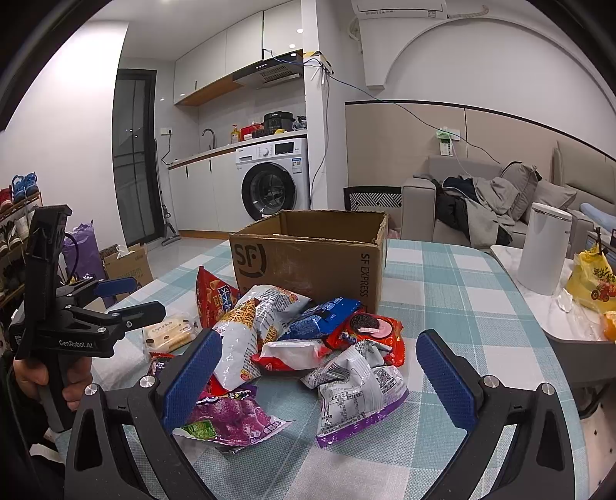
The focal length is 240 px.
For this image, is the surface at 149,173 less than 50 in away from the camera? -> No
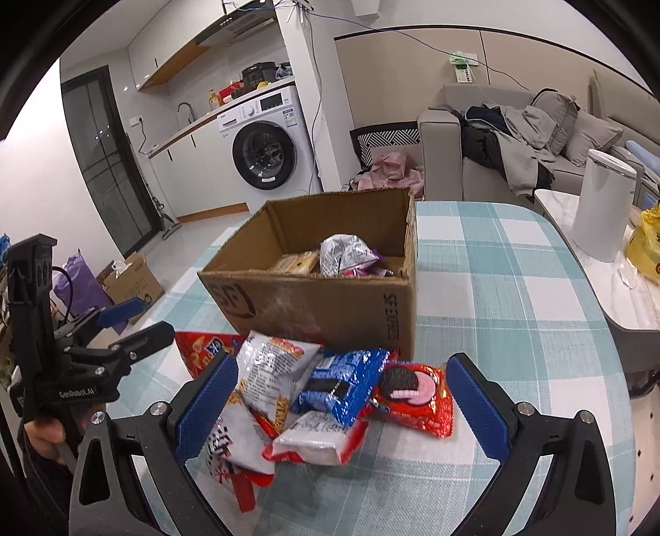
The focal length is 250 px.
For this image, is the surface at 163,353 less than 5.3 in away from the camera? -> No
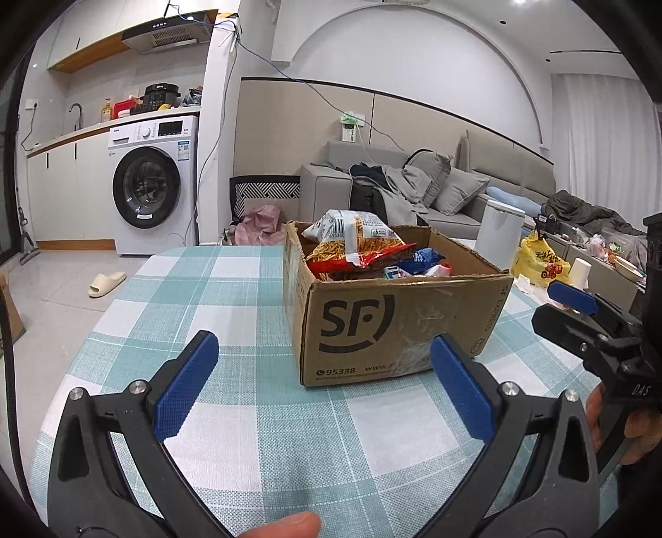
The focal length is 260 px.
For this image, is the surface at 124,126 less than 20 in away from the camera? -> No
